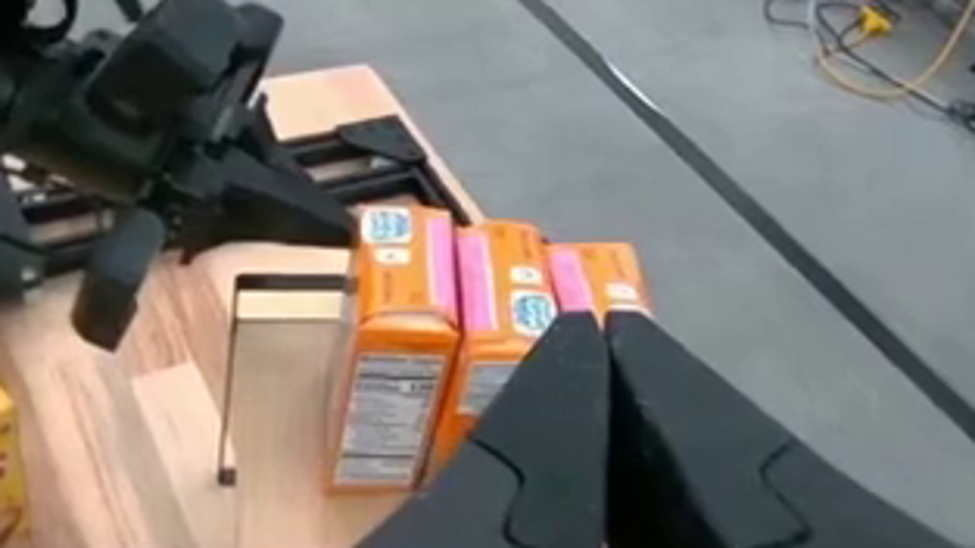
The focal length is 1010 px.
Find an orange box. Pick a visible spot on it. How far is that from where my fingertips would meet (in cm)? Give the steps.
Where the fingertips would meet: pixel (595, 358), depth ≈ 10.9 cm
Orange box: pixel (593, 269), depth ≈ 43.7 cm
Ahead = object depth − fingertip depth = 43.7 − 10.9 = 32.8 cm
Right of the fingertips ≈ 3.1 cm
Down from the fingertips ≈ 1.7 cm
Total distance = √(ahead² + right² + down²) = √(32.8² + 3.1² + 1.7²) = 33.0 cm
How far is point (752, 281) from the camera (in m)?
2.205
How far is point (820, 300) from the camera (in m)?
2.207
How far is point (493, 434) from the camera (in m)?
0.076
